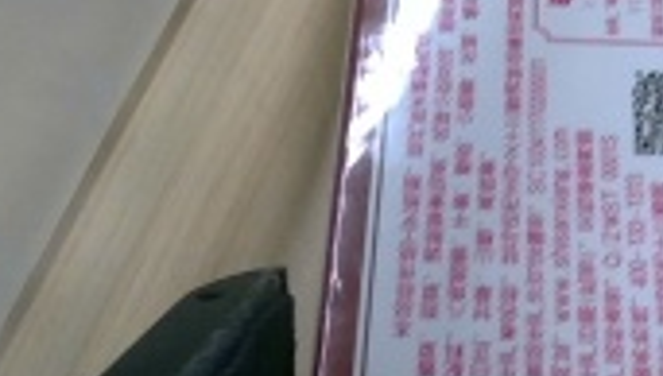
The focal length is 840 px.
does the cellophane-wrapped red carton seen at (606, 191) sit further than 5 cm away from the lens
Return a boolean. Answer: True
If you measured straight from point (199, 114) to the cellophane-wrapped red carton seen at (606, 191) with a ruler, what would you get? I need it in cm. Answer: 6.5 cm.
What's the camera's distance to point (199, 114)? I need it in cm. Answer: 13.1 cm.
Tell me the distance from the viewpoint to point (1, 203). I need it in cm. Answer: 11.1 cm.
